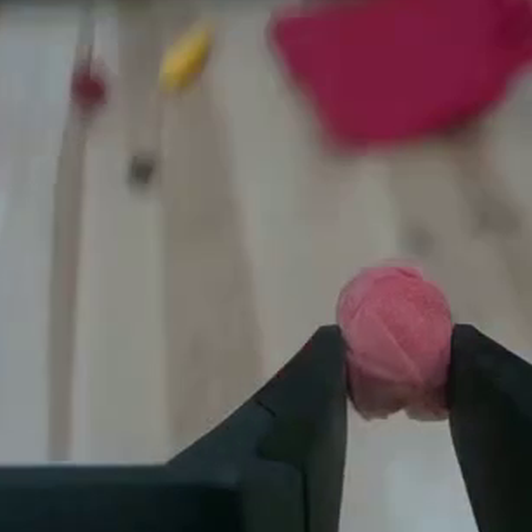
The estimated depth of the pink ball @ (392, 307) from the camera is 10.3 cm.
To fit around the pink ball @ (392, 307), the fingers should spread 1.8 cm.
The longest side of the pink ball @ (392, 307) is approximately 2.8 cm.
